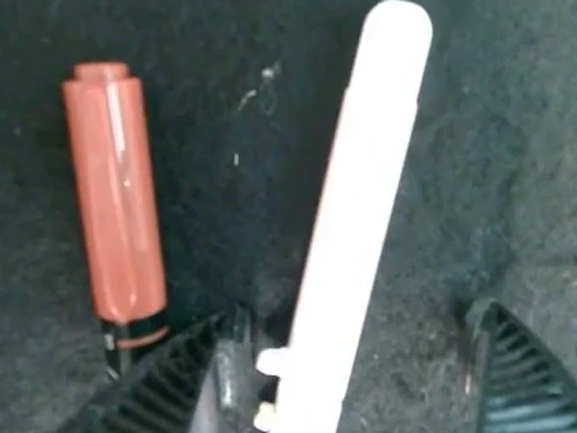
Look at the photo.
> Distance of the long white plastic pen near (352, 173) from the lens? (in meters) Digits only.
0.109
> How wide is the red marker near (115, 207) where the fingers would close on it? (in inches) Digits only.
0.5
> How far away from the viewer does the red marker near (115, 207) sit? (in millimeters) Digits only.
106
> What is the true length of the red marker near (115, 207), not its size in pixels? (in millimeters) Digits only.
51
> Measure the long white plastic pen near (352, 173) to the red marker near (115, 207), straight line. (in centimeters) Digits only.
4.1
